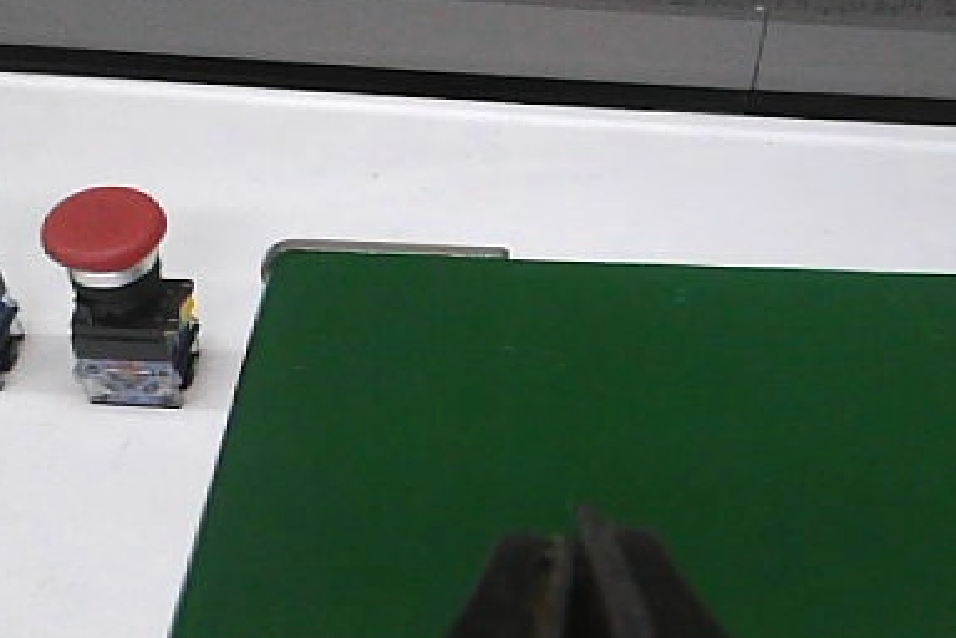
<question>Does the red button located at column 103, row 230 stretch wider than 2.5 inches?
[1] No [2] Yes</question>
<answer>1</answer>
<question>Compute the depth of the red button located at column 103, row 230 in camera coordinates.
[1] 10.8 inches [2] 15.6 inches</question>
<answer>2</answer>
